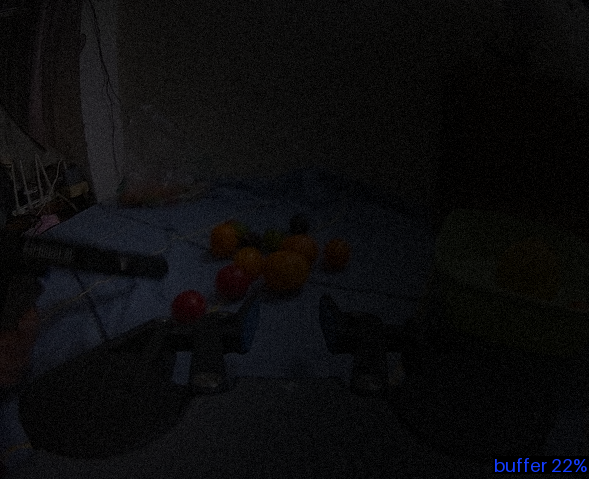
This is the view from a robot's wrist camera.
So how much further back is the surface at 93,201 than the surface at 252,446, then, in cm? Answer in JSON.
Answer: {"estimate_cm": 69.6}
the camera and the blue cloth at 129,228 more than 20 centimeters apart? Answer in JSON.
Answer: {"estimate": true}
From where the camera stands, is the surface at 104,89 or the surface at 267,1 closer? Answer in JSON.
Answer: {"estimate": "surface at 267,1"}
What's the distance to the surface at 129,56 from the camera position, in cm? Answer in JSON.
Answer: {"estimate_cm": 63.5}
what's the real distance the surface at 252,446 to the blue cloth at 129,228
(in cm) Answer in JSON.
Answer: {"estimate_cm": 48.8}
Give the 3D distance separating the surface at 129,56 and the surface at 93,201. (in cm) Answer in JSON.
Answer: {"estimate_cm": 49.6}
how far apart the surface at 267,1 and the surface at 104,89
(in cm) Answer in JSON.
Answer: {"estimate_cm": 62.7}
